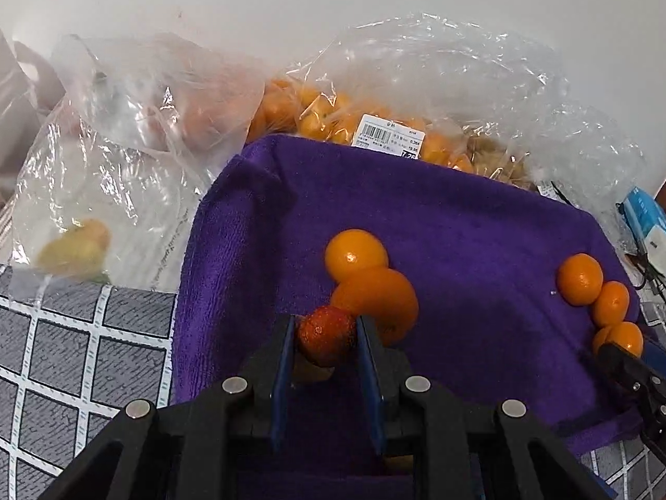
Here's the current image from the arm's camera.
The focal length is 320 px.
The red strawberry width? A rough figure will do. Approximately 20mm
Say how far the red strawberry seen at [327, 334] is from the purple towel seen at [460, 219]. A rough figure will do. Approximately 173mm
